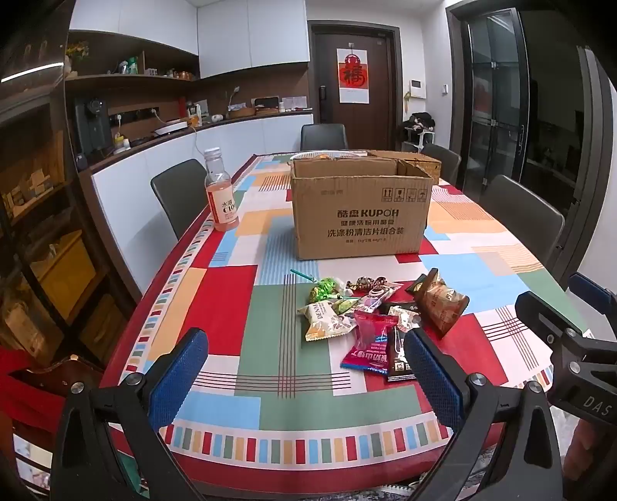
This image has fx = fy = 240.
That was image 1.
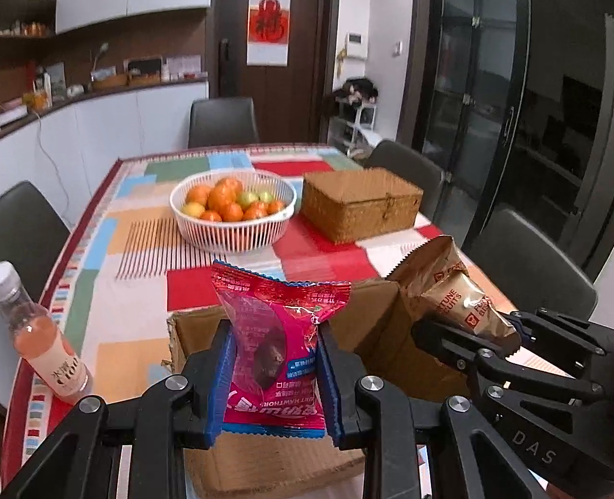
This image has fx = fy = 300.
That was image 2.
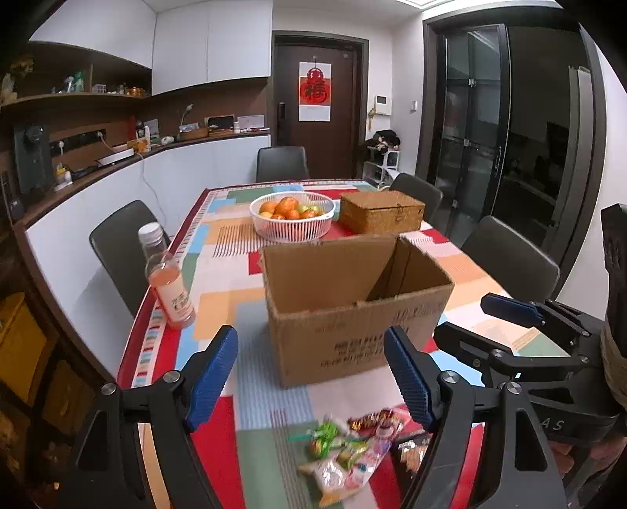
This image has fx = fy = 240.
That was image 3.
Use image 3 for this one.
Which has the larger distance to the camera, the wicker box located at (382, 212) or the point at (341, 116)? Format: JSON {"result": "point at (341, 116)"}
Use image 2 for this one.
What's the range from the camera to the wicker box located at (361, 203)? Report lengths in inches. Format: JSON {"result_in": 21.9}
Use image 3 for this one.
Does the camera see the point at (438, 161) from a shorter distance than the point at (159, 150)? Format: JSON {"result": false}
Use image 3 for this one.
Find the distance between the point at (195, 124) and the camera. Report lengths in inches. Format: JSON {"result_in": 67.9}
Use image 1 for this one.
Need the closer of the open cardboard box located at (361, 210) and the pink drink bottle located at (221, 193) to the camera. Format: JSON {"result": "open cardboard box"}
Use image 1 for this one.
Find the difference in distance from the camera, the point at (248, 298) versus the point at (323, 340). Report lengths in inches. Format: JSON {"result_in": 2.6}
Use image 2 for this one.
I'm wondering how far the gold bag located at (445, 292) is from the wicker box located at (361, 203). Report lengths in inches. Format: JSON {"result_in": 17.2}
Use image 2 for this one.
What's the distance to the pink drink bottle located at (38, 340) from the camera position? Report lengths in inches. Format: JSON {"result_in": 7.5}
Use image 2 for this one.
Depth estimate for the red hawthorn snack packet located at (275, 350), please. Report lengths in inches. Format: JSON {"result_in": 3.9}
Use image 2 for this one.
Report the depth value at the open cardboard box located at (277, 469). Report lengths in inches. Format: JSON {"result_in": 9.4}
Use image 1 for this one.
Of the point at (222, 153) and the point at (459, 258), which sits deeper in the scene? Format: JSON {"result": "point at (222, 153)"}
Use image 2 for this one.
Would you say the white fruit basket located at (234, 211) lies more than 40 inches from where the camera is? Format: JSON {"result": false}
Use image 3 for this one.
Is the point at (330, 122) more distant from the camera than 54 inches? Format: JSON {"result": true}
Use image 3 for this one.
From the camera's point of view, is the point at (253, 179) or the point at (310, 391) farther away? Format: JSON {"result": "point at (253, 179)"}
